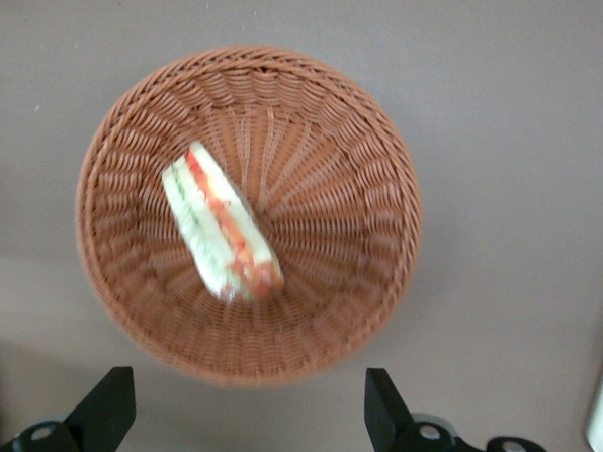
Which way the sandwich moves to reach the basket at column 360, row 132, left or right in the image: right.
The basket at column 360, row 132 is the target; the vertical direction the sandwich needs to travel in the image is up.
